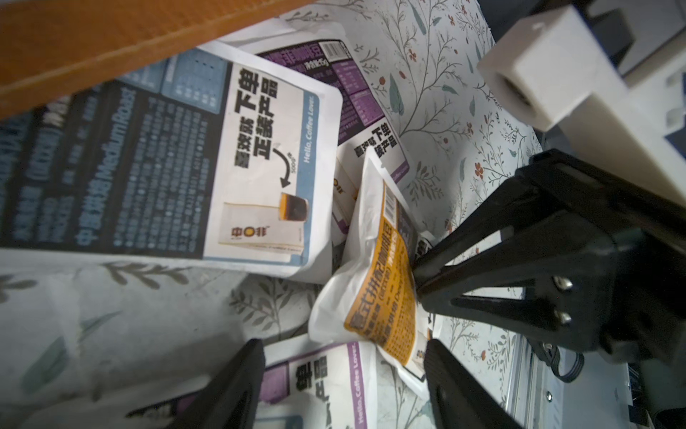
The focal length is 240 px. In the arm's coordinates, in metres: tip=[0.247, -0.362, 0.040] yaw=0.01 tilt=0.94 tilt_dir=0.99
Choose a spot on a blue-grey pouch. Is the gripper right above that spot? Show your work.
Blue-grey pouch: at (260, 167)
Where the gripper would land: (325, 344)
Offset right in the image ≈ -0.035 m
Offset up in the image ≈ 0.067 m
Image right, in the arm's axes = (cos(yaw), sin(yaw)) = (cos(0.01), sin(0.01)) = (1.000, 0.010)
Image up, in the arm's axes = (-sin(yaw), cos(yaw)) = (-0.010, 1.000)
Move = offset right · image right + offset up · image up = -0.035 · (1.000, 0.010) + 0.067 · (-0.010, 1.000) = (-0.036, 0.067) m
Target = tip + move = (0.247, -0.362) + (-0.036, 0.067) = (0.211, -0.295) m
Length of the move = √((-0.036)² + 0.067²) = 0.076 m
Lined up (within 0.02 m)? 0.076 ≥ 0.02, so no
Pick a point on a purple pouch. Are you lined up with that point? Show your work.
Purple pouch: at (326, 383)
Where the gripper would land: (325, 344)
Offset right in the image ≈ 0.011 m
Offset up in the image ≈ -0.020 m
Image right, in the arm's axes = (cos(yaw), sin(yaw)) = (cos(0.01), sin(0.01)) = (1.000, 0.010)
Image up, in the arm's axes = (-sin(yaw), cos(yaw)) = (-0.010, 1.000)
Move = offset right · image right + offset up · image up = 0.011 · (1.000, 0.010) + (-0.020) · (-0.010, 1.000) = (0.011, -0.020) m
Target = tip + move = (0.247, -0.362) + (0.011, -0.020) = (0.258, -0.382) m
Length of the move = √(0.011² + (-0.020)²) = 0.023 m
Lined up (within 0.02 m)? 0.023 ≥ 0.02, so no
